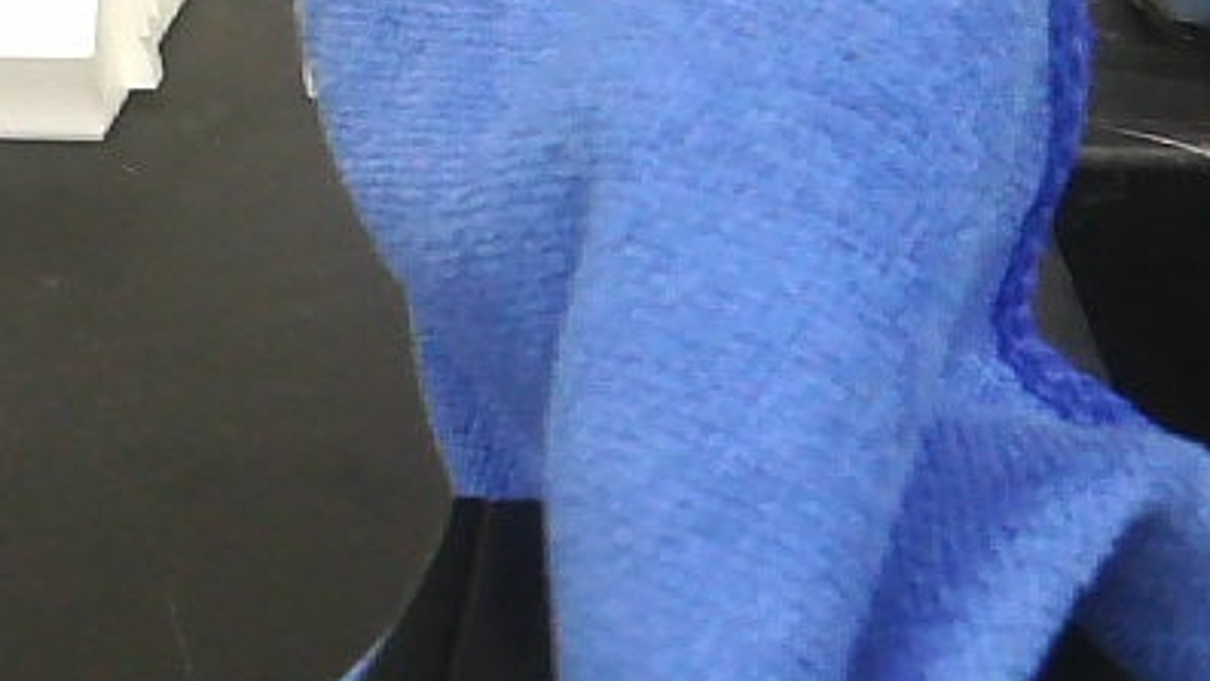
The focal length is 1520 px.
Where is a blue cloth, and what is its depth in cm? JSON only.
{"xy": [692, 4], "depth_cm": 9.8}
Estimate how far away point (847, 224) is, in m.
0.093
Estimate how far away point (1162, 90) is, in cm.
70.5
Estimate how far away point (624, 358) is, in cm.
9.0
